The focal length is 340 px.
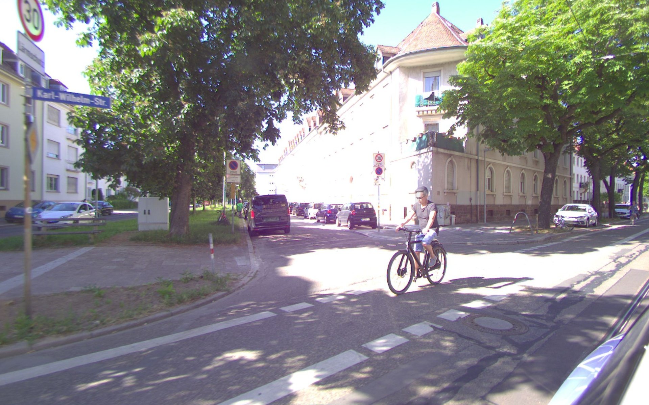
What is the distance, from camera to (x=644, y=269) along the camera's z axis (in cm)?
754

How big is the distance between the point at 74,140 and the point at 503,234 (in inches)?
622

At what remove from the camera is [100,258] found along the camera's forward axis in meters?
8.22

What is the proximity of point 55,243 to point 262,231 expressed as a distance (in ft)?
27.8

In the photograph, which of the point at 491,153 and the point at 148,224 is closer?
the point at 148,224

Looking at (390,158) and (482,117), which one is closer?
(482,117)

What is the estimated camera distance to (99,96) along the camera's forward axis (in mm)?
4243

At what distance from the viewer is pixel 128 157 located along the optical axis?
9890 millimetres

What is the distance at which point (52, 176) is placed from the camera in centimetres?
3369

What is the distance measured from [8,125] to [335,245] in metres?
30.8

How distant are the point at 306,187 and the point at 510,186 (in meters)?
30.8

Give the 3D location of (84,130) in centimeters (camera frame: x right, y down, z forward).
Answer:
(-667, -186, 950)

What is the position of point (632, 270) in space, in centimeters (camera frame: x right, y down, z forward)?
(697, 154, 749)

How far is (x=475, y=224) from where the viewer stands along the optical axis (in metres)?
18.5

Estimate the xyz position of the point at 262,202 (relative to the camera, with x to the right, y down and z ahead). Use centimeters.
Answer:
(-264, 16, 1538)

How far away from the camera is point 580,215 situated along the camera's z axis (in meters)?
20.5

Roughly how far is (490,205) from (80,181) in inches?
1688

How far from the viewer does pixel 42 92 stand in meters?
4.08

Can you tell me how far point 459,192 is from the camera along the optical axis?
19.7 m

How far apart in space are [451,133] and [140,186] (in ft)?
52.1

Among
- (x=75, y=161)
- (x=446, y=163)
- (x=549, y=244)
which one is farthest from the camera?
(x=446, y=163)

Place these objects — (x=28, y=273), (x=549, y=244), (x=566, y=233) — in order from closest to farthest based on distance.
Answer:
(x=28, y=273) → (x=549, y=244) → (x=566, y=233)

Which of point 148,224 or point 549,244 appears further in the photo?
point 148,224
